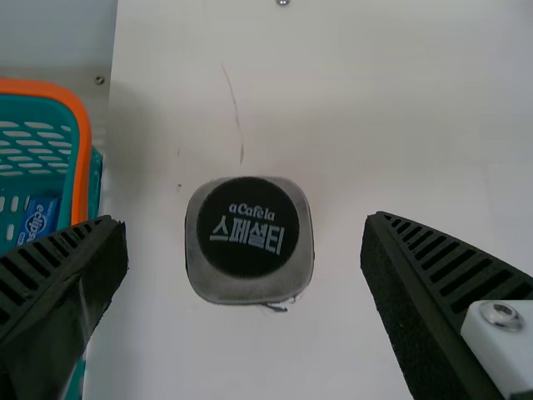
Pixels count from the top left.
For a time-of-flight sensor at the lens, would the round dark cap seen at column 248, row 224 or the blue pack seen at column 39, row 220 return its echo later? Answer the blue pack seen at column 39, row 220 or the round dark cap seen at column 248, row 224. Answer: The blue pack
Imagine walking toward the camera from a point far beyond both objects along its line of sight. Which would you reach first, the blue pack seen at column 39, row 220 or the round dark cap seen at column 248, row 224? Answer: The blue pack
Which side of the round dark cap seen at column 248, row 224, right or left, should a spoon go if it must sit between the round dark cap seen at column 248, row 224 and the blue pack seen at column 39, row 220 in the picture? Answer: Left
